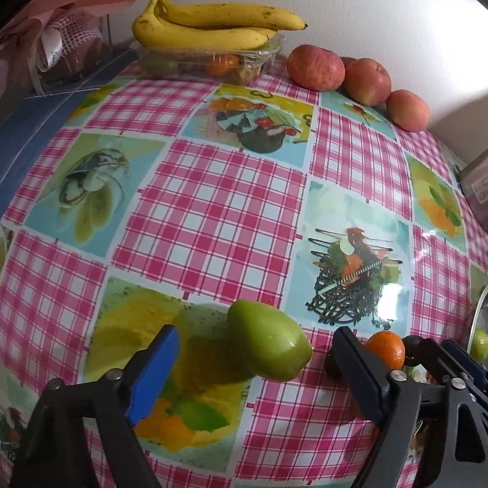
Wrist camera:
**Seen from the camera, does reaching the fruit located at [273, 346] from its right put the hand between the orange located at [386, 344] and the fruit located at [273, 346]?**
Yes

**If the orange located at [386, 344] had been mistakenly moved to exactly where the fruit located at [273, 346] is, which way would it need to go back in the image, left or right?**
Right

